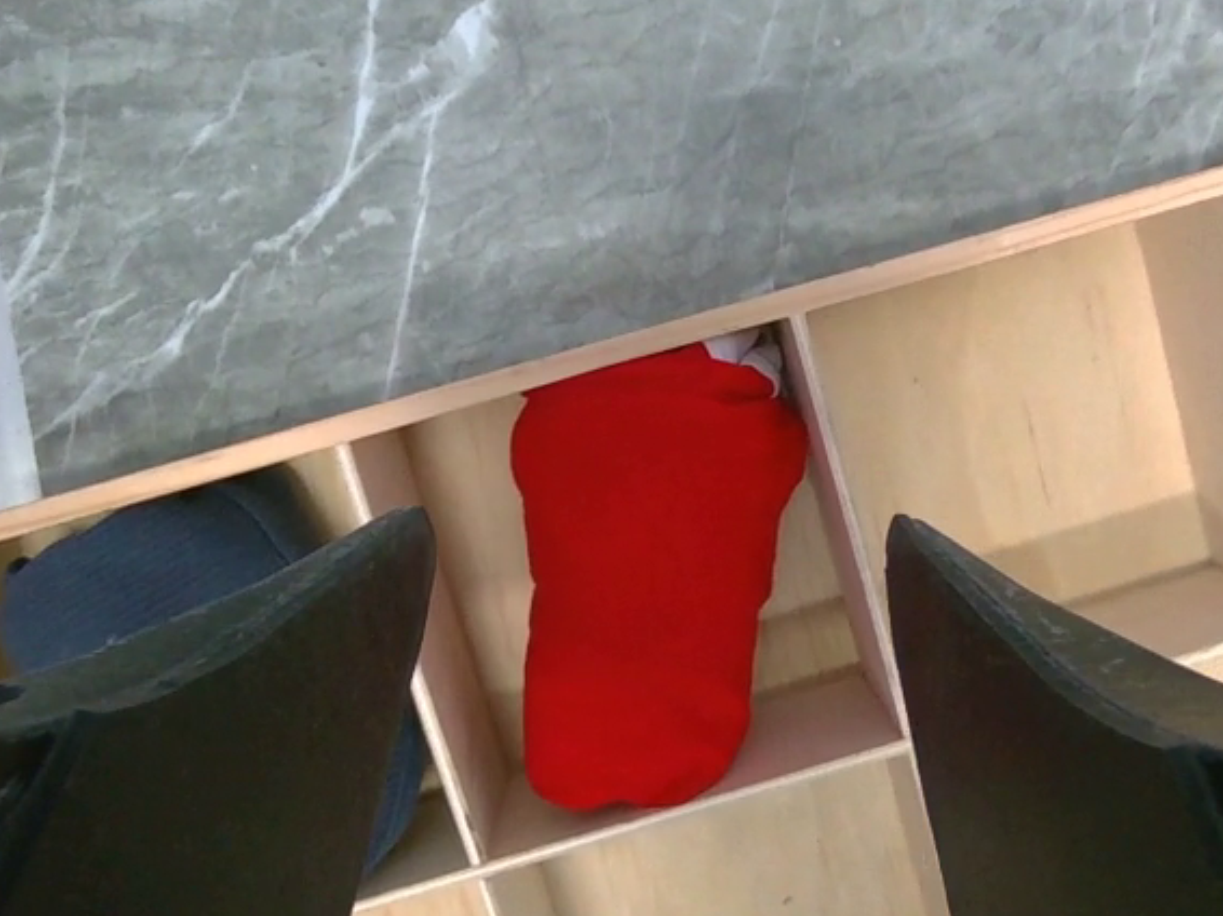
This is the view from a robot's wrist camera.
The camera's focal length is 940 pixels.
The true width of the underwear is 0.060 metres.
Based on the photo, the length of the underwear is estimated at 0.107 metres.
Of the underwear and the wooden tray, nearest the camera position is the underwear.
